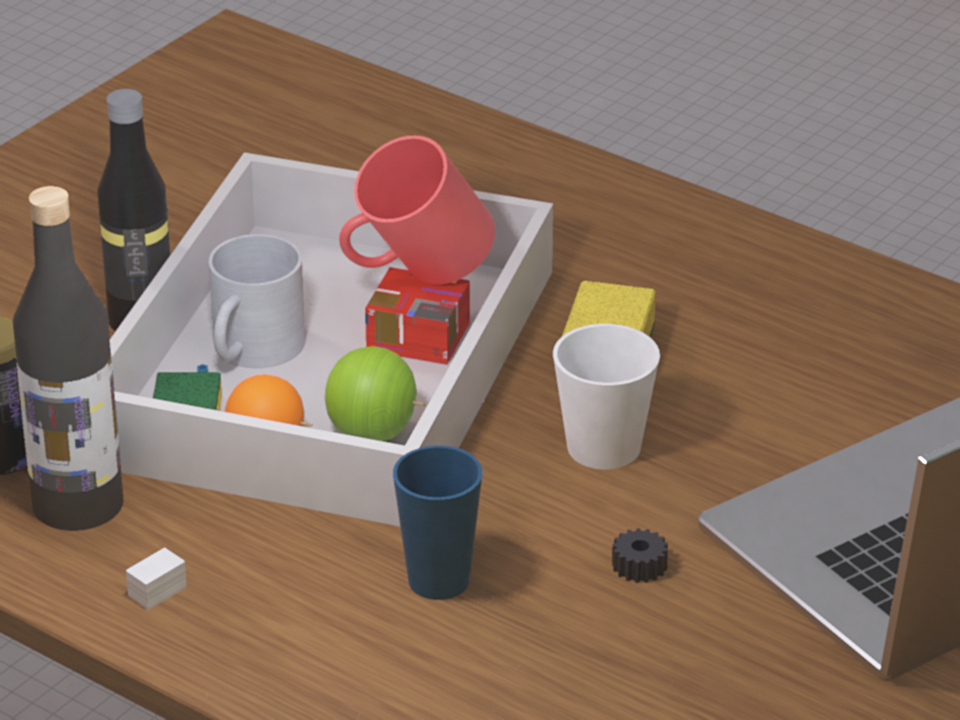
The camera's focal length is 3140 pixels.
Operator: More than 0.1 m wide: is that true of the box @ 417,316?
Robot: no
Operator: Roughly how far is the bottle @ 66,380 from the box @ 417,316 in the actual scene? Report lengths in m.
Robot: 0.38 m
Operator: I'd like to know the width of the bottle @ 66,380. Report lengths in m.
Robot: 0.07 m
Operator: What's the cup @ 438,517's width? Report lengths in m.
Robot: 0.06 m
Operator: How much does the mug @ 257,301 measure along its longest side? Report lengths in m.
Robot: 0.12 m
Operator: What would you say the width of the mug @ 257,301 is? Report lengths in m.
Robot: 0.08 m
